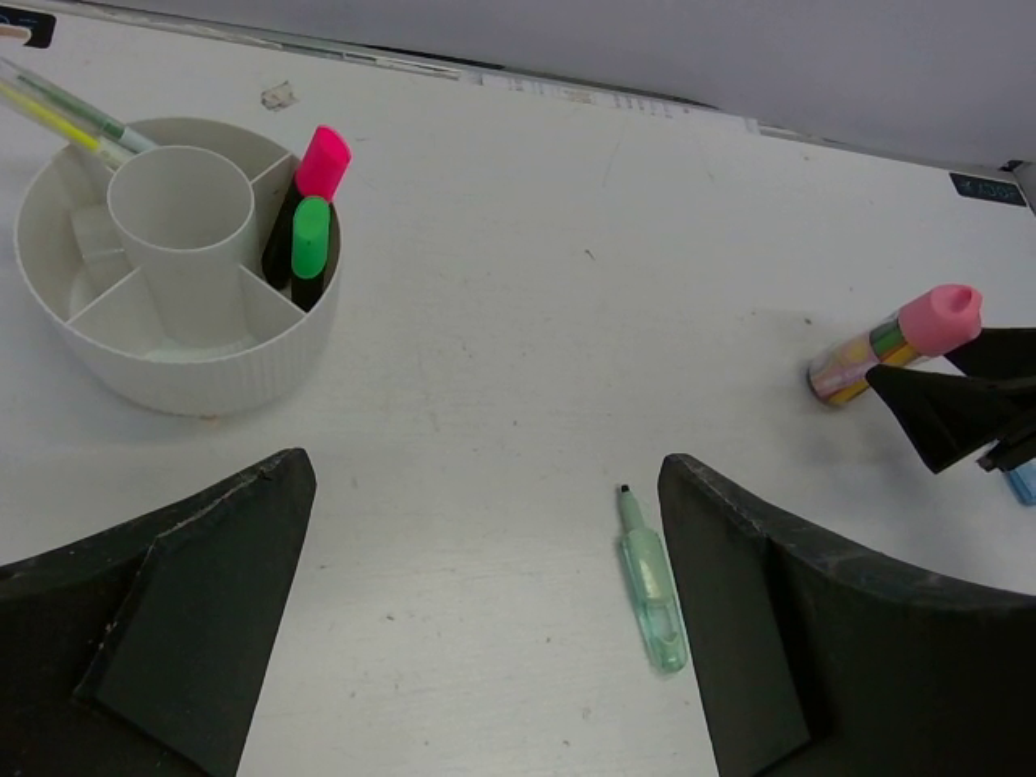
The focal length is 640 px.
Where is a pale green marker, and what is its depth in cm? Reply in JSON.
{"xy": [645, 557], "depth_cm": 40.0}
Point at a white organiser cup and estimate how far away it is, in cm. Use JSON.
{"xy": [182, 201], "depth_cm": 31.8}
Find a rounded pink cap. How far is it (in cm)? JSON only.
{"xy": [941, 319], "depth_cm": 41.1}
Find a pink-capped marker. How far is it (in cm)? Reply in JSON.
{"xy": [318, 177], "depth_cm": 32.1}
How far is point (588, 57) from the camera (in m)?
0.59
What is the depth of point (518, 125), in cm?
54.3
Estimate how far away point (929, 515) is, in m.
0.50
